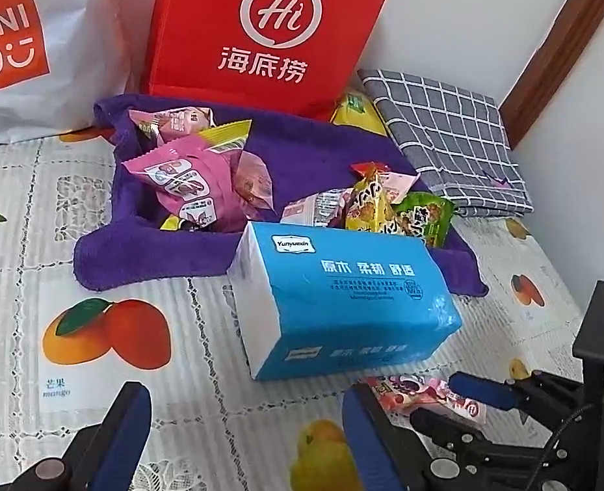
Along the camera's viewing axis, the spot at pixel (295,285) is 0.233 meters out.
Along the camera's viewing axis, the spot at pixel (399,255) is 0.294 meters out.
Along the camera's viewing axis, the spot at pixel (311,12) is 0.364 meters out.
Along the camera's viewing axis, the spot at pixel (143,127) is 0.330 meters out.
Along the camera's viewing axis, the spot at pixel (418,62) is 0.588 meters out.
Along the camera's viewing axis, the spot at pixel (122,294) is 0.247 meters out.
